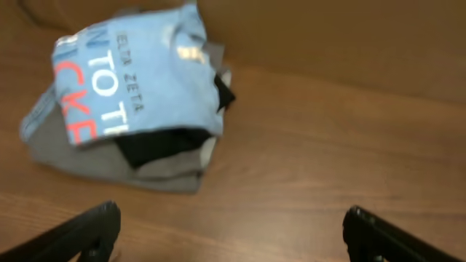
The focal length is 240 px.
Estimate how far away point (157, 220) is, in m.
0.36
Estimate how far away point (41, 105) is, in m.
0.39
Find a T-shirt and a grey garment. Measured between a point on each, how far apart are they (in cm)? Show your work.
T-shirt: at (138, 69), depth ~ 34.2 cm
Grey garment: at (167, 175), depth ~ 34.8 cm
Offset across the image ~ 15.9 cm
Depth offset = 34.8 - 34.2 = 0.6 cm
Distance = sqrt(offset across the image**2 + depth offset**2) = sqrt(15.9**2 + 0.6**2) = 15.9 cm
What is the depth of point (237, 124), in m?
0.46
